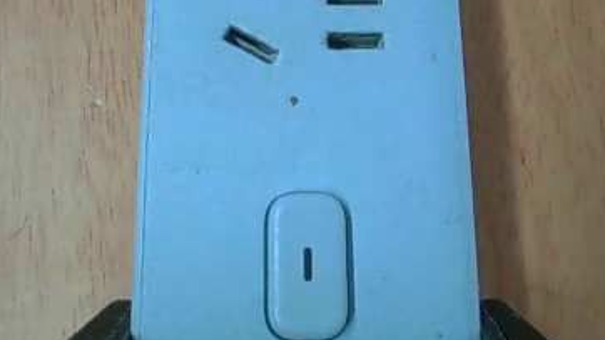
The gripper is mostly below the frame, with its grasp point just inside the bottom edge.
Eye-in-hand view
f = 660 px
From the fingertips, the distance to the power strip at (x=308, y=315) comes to 0.017 meters.
